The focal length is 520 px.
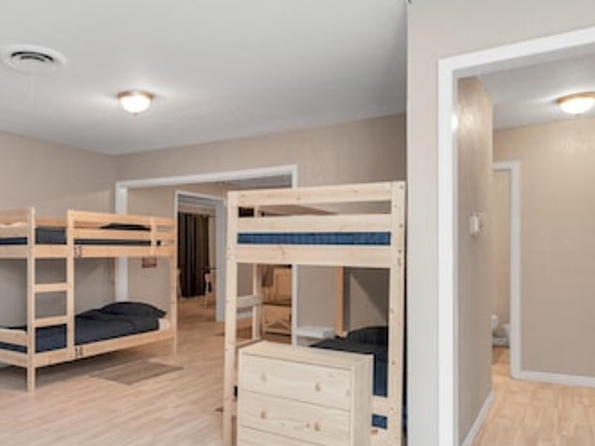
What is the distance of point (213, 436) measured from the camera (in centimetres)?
324

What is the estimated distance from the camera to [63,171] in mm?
5518

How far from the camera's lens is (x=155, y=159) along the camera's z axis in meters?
6.06

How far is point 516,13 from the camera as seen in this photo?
2.46 metres

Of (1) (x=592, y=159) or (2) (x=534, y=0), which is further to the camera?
(1) (x=592, y=159)

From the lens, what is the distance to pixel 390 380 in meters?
2.73

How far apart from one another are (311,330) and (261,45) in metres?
2.37

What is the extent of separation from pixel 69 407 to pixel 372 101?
3.47 meters

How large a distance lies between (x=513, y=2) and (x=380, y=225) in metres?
1.10

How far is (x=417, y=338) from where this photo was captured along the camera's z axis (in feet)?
8.32

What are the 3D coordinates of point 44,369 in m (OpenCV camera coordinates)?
(-2.45, 1.42, 4.61)

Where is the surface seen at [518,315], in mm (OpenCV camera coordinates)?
(1990, 879, 5319)

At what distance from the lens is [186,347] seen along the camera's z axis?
600cm

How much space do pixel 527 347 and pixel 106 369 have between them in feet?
13.0

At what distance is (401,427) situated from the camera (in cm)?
276

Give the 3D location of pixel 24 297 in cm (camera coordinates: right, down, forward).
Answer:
(-282, 77, 492)

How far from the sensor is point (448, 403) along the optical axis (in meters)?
2.48

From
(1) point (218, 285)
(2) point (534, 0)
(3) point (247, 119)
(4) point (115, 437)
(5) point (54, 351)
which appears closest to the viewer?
(2) point (534, 0)

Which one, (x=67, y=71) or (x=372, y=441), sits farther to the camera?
(x=67, y=71)

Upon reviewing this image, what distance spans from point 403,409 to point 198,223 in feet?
28.6

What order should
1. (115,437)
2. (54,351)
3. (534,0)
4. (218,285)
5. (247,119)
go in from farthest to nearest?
1. (218,285)
2. (247,119)
3. (54,351)
4. (115,437)
5. (534,0)

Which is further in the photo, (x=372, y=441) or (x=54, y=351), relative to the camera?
(x=54, y=351)

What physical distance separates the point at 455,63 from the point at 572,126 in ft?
10.6
